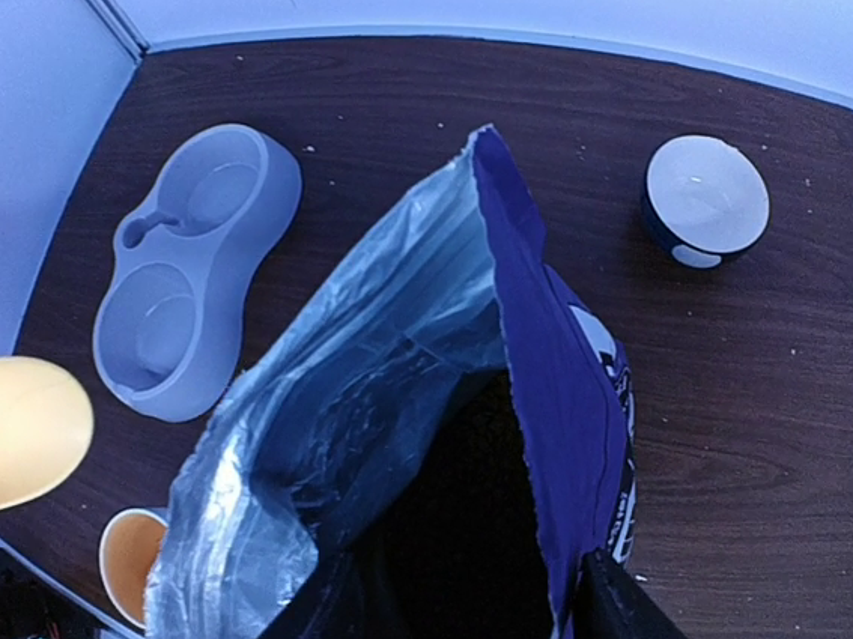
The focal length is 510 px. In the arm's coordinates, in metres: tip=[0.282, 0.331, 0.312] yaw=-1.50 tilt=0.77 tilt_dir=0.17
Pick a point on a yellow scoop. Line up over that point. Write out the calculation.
Yellow scoop: pixel (32, 415)
Where the gripper would land: (504, 508)
Offset right in the image ~ -0.143 m
Offset up in the image ~ 0.029 m
Image right, in the arm's axes = (cos(yaw), sin(yaw)) = (cos(-1.50), sin(-1.50)) = (0.071, -0.997)
Image up, in the arm's axes = (-sin(yaw), cos(yaw)) = (0.997, 0.071)
Move = offset right * image right + offset up * image up = -0.143 * (0.071, -0.997) + 0.029 * (0.997, 0.071) = (0.019, 0.145) m
Goal = tip + move = (0.282, 0.331) + (0.019, 0.145) = (0.301, 0.476) m
Distance to move = sqrt(0.019**2 + 0.145**2) = 0.146 m
Already lined up (within 0.02 m)? 0.146 >= 0.02, so no
